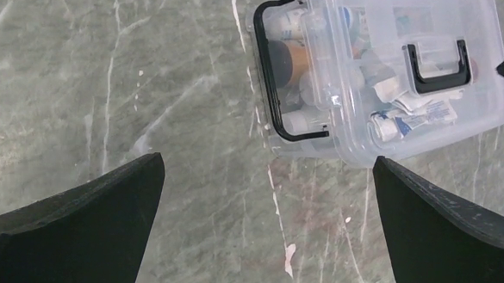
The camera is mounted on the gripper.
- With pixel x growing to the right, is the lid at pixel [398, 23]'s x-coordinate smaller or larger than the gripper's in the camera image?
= larger
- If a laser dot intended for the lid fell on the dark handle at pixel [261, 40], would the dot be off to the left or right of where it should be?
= left
